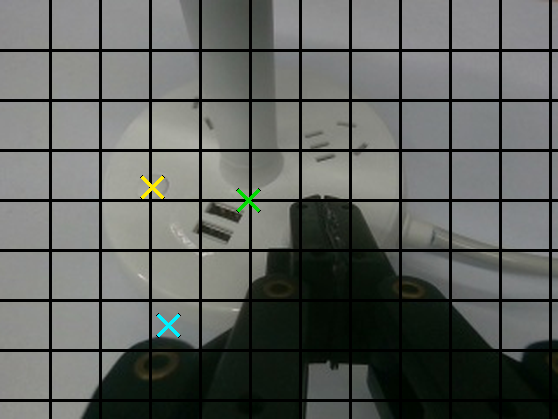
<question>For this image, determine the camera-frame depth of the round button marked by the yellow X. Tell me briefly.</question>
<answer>That's 143 millimeters.</answer>
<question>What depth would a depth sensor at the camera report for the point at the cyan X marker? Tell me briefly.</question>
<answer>Depth: 145 millimeters.</answer>
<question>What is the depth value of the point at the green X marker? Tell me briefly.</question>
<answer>138 millimeters.</answer>
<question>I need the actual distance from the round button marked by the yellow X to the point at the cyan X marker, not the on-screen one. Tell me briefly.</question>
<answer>I'd say 53 millimeters.</answer>
